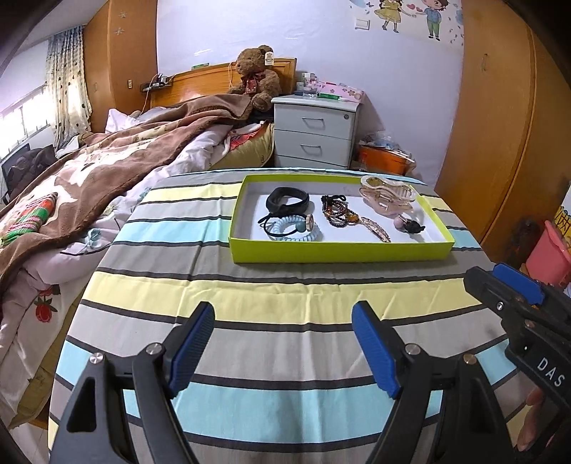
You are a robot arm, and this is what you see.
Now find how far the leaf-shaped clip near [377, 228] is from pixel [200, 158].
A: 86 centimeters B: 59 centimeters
B

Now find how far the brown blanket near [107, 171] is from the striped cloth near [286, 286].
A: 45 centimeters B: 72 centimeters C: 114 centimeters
B

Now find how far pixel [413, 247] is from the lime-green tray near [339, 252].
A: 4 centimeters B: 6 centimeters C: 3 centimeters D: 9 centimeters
D

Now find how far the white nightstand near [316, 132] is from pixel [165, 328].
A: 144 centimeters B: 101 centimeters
B

